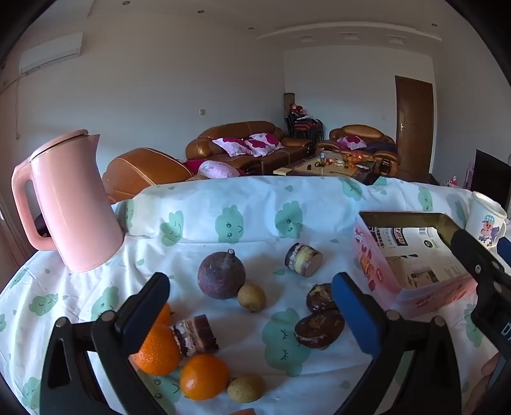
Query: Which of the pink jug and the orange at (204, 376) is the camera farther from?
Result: The pink jug.
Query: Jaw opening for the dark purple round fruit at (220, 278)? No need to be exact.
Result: 5 centimeters.
